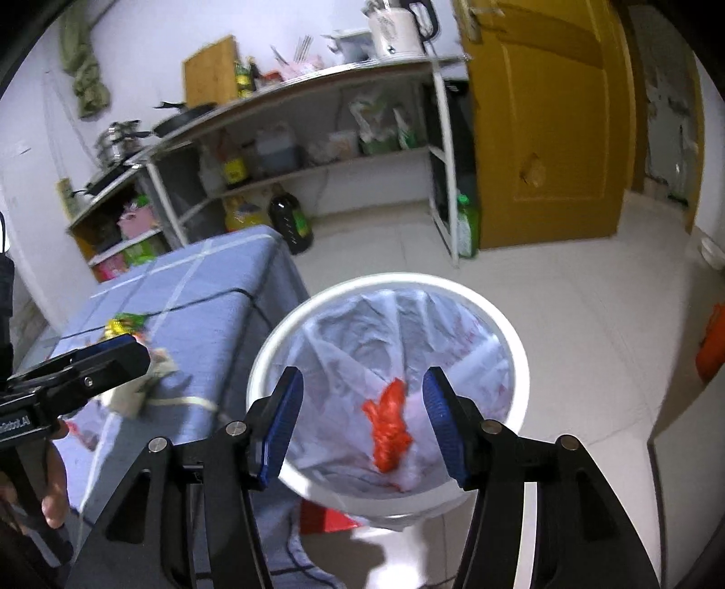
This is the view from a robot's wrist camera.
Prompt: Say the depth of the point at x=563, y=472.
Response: approximately 4.9 cm

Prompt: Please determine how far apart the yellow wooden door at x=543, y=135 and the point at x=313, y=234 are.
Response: approximately 113.7 cm

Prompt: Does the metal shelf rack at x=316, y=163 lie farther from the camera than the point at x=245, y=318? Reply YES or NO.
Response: YES

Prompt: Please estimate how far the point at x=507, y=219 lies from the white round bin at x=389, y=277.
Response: approximately 84.9 cm

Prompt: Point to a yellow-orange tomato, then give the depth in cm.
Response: The camera can't see the yellow-orange tomato from here.

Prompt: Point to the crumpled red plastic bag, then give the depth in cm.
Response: x=389, y=430, 29.7 cm

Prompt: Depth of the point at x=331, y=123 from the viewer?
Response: approximately 102.7 cm

